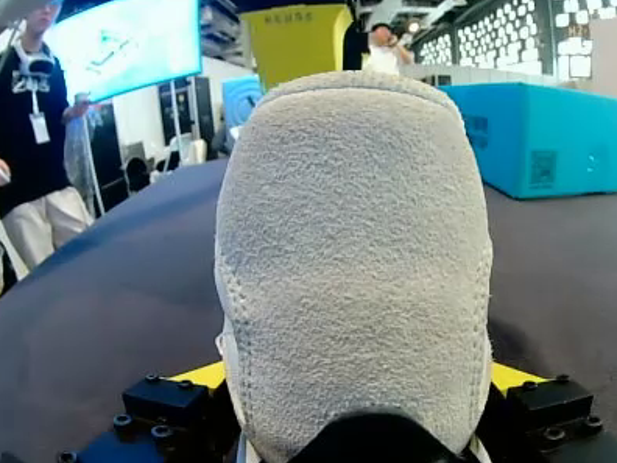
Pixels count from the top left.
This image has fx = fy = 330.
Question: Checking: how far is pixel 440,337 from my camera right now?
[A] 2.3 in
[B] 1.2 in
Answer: A

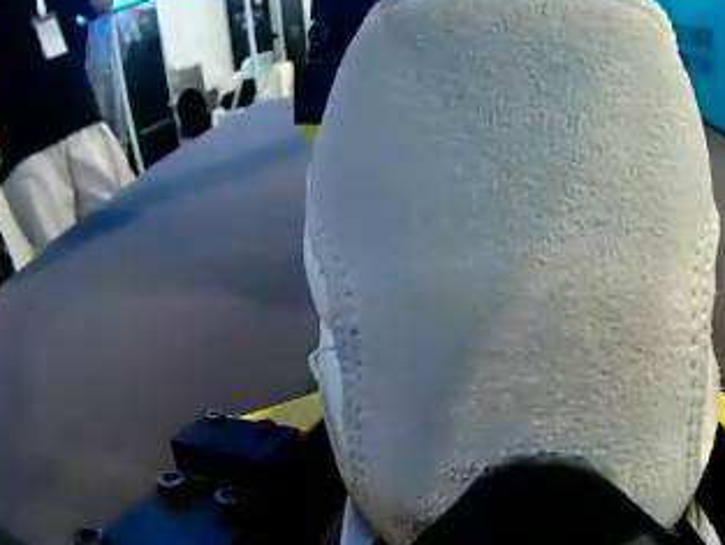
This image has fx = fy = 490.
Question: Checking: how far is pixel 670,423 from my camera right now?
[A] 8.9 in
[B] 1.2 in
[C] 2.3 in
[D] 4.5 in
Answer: C

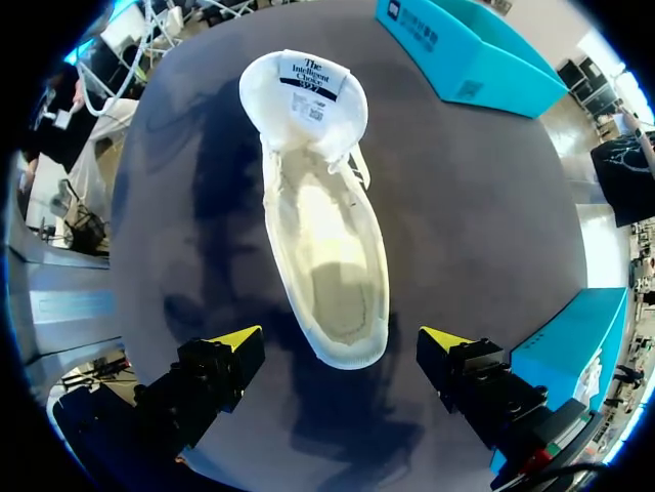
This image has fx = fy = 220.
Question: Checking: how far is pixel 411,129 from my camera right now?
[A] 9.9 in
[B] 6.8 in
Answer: A

